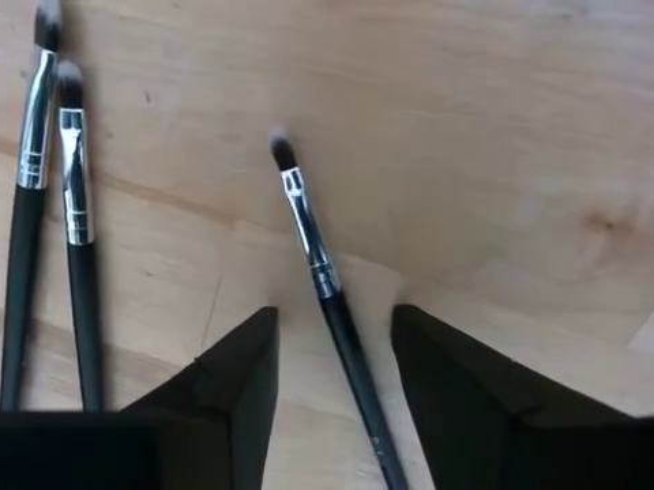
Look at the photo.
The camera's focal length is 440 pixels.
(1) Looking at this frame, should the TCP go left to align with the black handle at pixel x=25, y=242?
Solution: Yes.
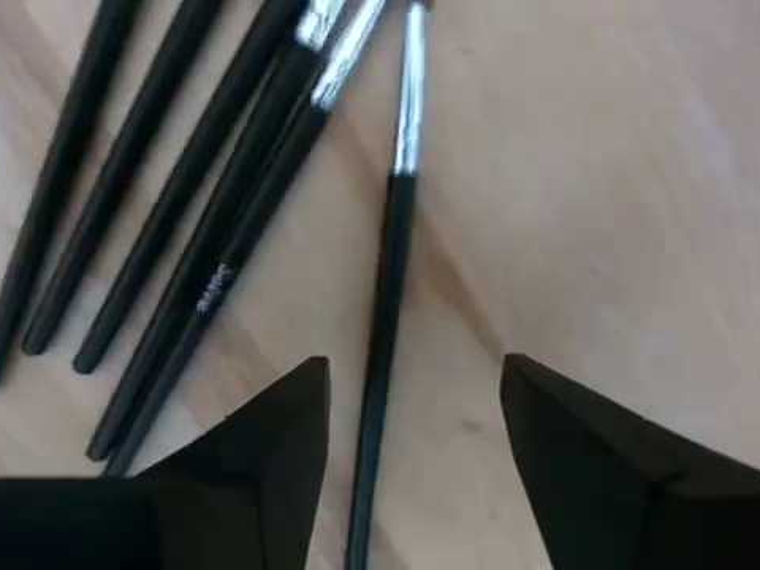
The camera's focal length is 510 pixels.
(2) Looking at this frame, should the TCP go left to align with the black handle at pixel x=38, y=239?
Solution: Yes.
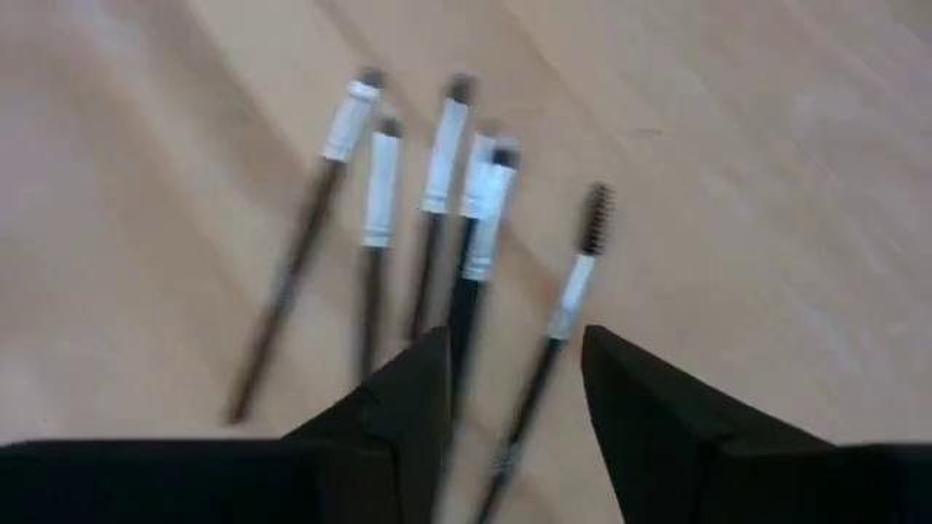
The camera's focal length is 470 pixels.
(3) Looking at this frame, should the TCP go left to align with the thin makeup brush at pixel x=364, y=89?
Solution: Yes.
